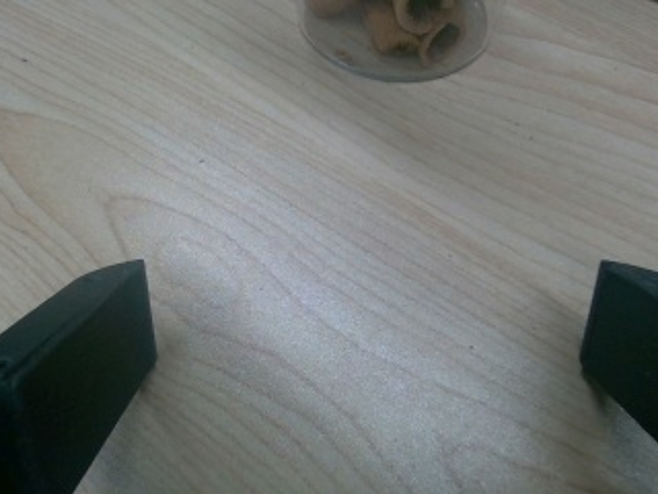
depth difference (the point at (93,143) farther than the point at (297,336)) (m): 0.020
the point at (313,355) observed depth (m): 0.072
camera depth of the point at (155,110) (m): 0.098
